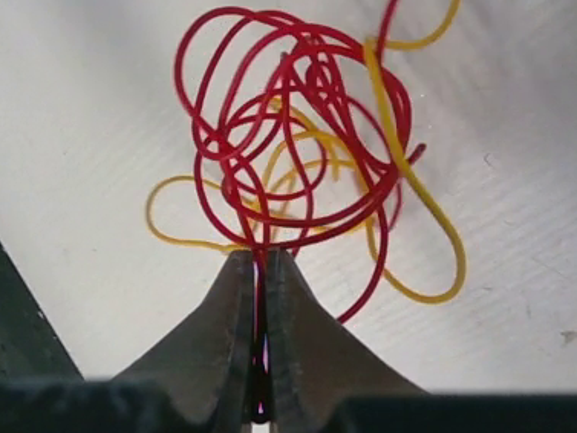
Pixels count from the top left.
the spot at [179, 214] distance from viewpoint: 27.2 cm
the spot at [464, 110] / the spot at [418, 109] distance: 1.4 cm
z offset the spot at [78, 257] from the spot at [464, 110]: 11.7 cm
